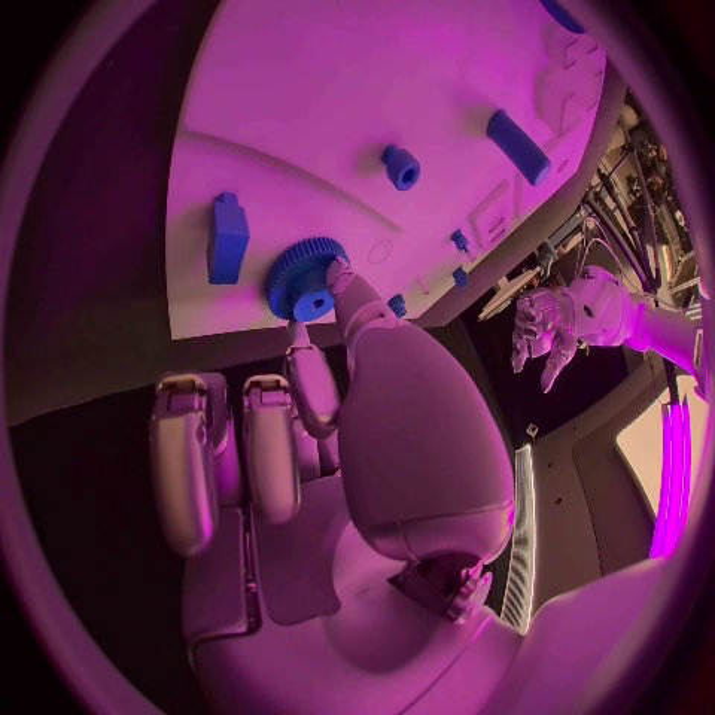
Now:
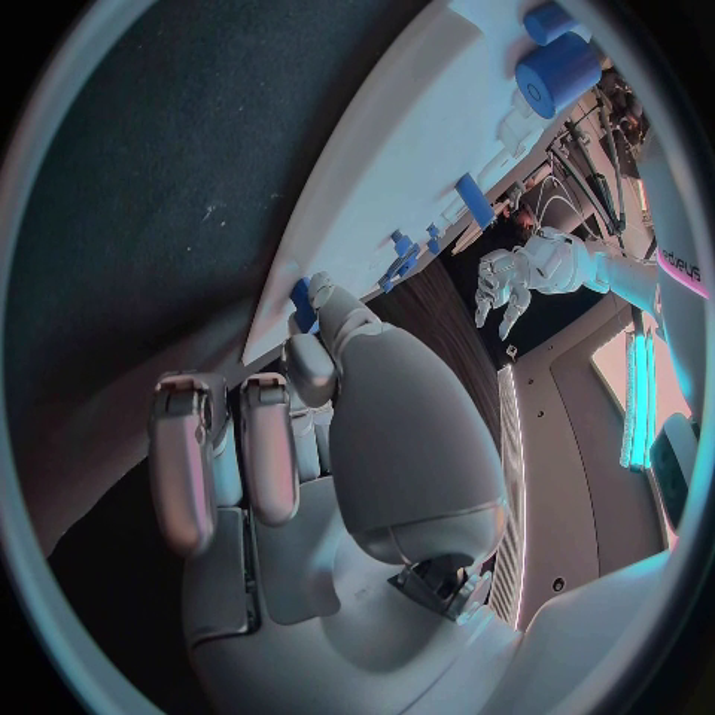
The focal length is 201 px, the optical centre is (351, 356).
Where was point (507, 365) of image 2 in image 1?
[526, 445]
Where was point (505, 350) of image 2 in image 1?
[526, 429]
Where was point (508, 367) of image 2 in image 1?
[527, 447]
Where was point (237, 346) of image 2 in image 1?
[158, 298]
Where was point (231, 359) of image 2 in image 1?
[155, 319]
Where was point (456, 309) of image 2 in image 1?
[478, 380]
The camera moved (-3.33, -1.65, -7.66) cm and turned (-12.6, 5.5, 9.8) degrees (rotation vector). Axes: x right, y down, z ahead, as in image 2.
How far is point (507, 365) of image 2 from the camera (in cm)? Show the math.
Match in image 1: (526, 445)
Lens distortion: too large to triangulate
Depth by eye: about 248.6 cm
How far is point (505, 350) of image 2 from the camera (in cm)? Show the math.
Match in image 1: (526, 429)
Lens distortion: too large to triangulate
Depth by eye: about 244.7 cm
